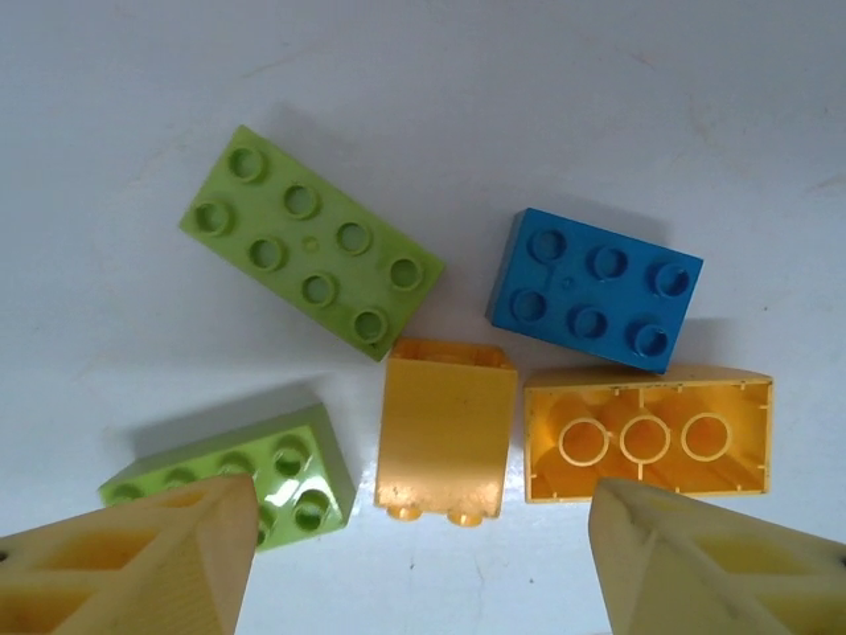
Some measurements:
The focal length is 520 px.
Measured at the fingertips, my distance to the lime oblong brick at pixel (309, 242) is 2.8 inches.
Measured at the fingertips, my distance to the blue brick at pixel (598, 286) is 2.9 inches.
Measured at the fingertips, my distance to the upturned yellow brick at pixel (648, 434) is 2.9 inches.
